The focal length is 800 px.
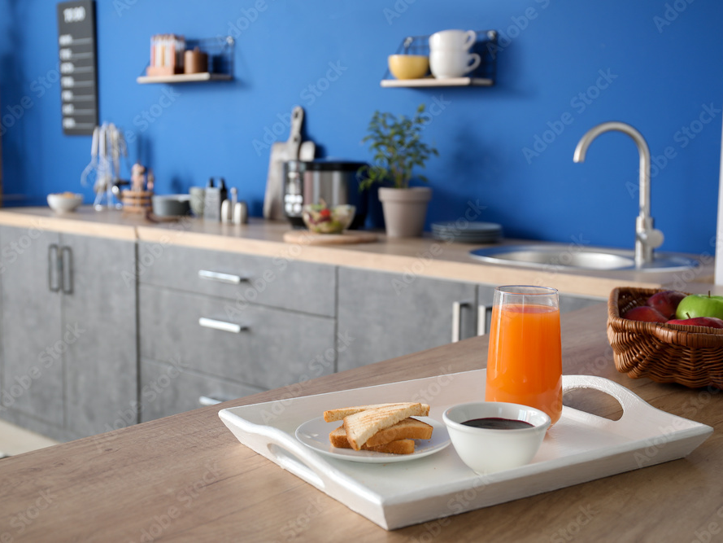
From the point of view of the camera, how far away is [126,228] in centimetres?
304

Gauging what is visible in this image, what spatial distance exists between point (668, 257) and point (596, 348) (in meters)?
1.15

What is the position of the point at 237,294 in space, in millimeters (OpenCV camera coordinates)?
(-428, 78, 2752)

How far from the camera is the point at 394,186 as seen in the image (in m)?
3.07

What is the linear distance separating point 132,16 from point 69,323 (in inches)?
61.7

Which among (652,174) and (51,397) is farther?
(51,397)

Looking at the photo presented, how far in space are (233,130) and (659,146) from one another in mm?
1852

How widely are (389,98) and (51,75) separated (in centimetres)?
226

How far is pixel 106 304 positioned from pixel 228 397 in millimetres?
733

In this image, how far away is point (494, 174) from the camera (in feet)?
9.32

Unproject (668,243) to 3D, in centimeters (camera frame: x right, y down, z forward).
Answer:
(95, -9, 251)

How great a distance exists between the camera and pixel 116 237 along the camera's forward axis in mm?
3104

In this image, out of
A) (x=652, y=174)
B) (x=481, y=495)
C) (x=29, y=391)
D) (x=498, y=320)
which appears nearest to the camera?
(x=481, y=495)

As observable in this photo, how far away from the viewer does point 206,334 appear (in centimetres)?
286

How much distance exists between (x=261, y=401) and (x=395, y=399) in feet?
0.56

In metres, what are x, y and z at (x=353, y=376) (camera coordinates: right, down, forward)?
(-0.01, 0.15, 1.14)

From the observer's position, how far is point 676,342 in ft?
3.60

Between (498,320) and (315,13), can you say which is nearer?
(498,320)

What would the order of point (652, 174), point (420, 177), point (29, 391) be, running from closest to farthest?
point (652, 174) < point (420, 177) < point (29, 391)

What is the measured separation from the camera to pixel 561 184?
8.82 ft

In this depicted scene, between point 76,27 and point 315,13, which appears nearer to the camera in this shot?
point 315,13

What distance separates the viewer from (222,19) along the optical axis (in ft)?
11.6

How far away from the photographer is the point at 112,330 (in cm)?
318
